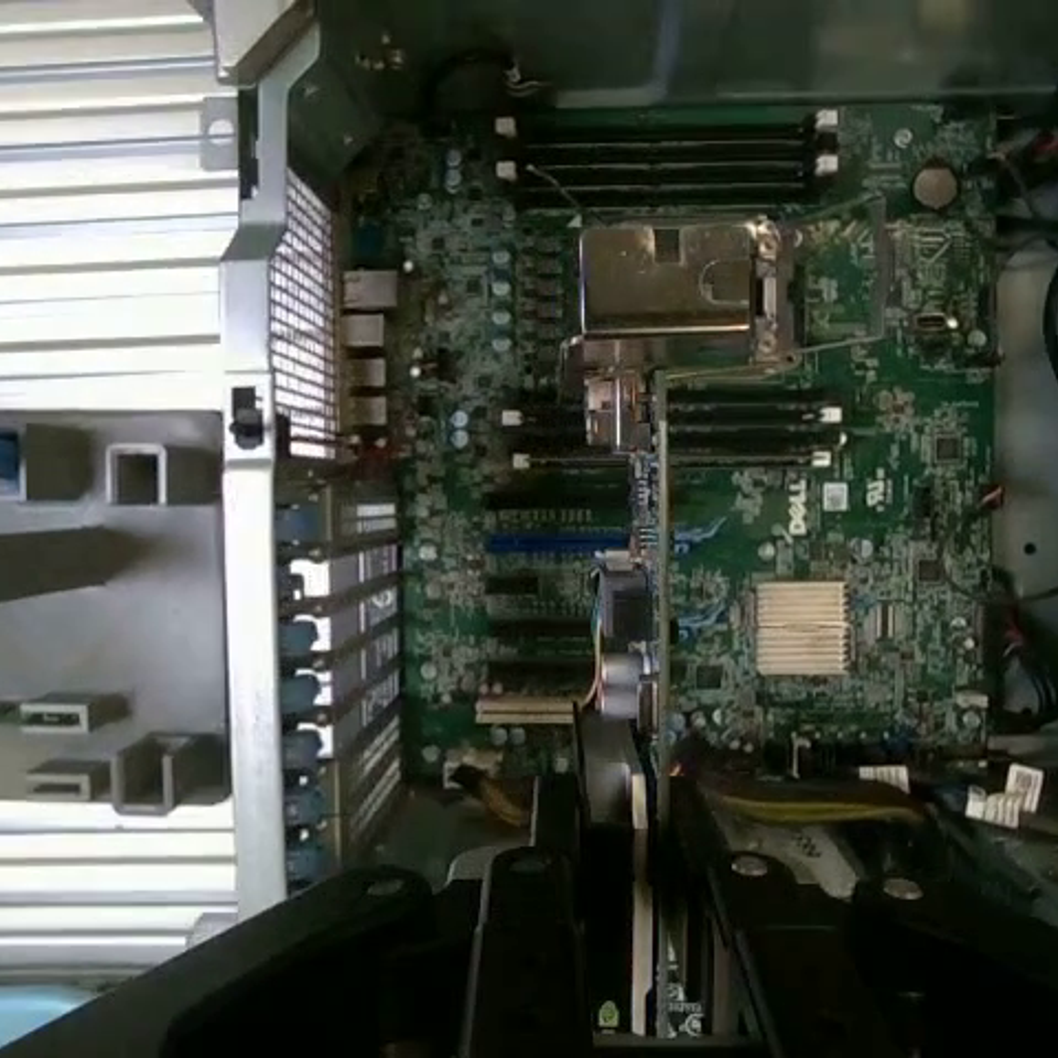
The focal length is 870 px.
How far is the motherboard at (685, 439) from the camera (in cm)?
41.1
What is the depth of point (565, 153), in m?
0.410
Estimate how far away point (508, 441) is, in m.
0.421
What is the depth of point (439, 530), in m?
0.426
